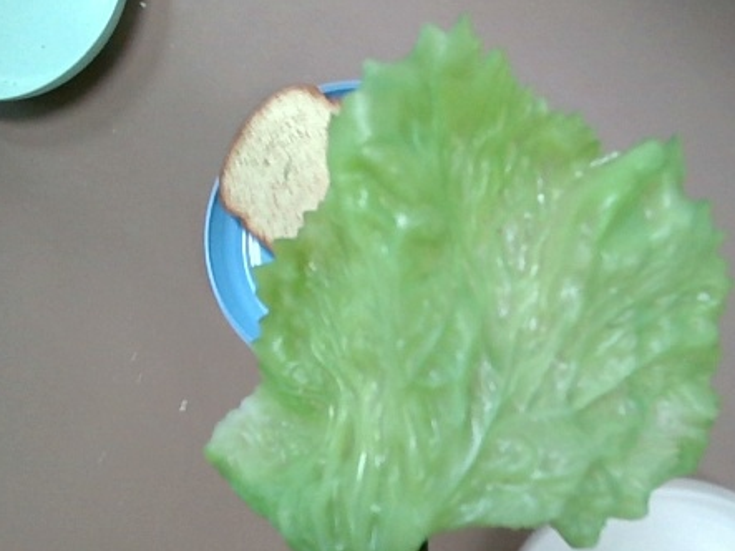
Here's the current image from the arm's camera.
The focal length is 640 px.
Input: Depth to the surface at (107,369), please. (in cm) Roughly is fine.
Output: 50cm
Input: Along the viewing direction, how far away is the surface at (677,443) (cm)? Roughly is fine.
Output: 13cm
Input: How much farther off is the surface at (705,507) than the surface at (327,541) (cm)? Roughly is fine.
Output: 23cm
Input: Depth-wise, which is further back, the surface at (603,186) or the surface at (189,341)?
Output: the surface at (189,341)
